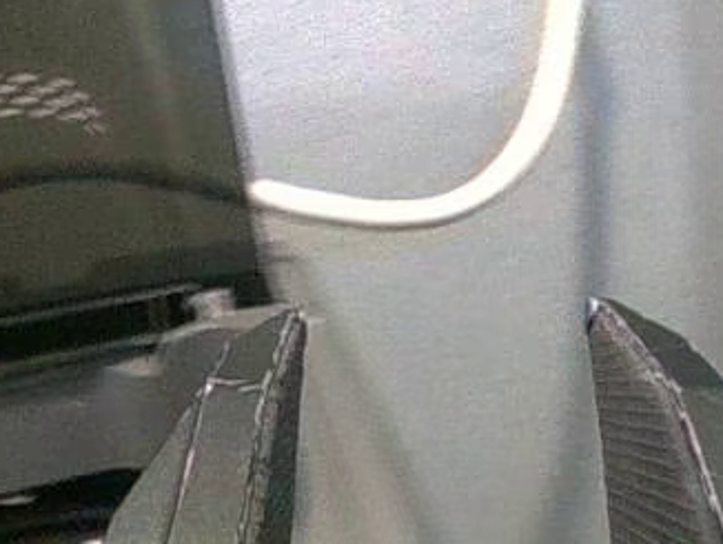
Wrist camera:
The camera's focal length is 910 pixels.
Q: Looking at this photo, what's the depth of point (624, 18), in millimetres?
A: Around 652 mm
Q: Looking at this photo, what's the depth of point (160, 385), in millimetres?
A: Around 451 mm
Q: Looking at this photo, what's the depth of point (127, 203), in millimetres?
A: Around 462 mm
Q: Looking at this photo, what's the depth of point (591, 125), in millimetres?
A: Around 668 mm
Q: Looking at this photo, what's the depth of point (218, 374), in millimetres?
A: Around 92 mm
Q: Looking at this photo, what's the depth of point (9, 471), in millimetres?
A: Around 457 mm
